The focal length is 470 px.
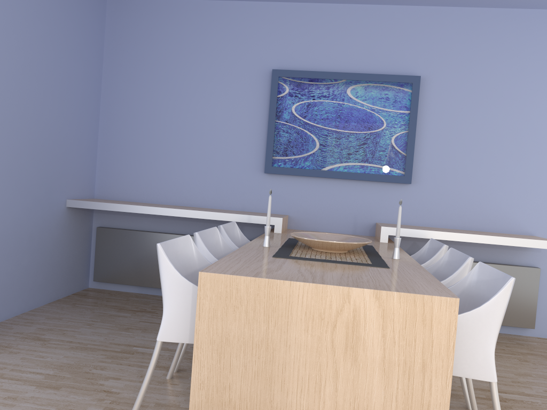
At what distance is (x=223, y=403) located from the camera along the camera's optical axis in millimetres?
1892

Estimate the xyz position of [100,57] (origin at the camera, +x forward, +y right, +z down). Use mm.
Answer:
(4325, -1578, -1348)

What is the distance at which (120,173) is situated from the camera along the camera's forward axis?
14.4 ft

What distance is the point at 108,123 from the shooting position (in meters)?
4.38

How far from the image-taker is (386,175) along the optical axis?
4001 millimetres

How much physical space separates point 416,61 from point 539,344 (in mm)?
2494

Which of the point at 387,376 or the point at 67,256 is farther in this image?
the point at 67,256

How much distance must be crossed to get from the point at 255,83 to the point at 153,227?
1603 mm

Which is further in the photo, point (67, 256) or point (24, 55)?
point (67, 256)

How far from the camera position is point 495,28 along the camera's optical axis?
12.9 feet

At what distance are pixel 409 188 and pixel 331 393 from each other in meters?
2.56

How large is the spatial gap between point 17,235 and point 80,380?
1429 mm

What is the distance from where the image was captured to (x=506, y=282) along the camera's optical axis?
2084 millimetres

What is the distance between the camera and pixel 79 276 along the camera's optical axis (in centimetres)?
428

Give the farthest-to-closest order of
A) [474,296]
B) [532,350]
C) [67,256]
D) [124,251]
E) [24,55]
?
1. [124,251]
2. [67,256]
3. [532,350]
4. [24,55]
5. [474,296]

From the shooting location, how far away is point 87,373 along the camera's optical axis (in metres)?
2.54

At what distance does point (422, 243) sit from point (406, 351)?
2.39 m

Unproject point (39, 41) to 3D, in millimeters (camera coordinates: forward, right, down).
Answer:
(3446, -1704, -1187)

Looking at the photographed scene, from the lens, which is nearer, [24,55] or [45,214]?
[24,55]

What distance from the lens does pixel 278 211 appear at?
13.8 ft

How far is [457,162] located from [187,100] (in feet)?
7.94

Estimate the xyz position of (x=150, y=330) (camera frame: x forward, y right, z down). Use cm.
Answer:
(335, -87, 89)

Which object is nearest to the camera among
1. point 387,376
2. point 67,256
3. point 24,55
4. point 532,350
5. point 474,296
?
point 387,376
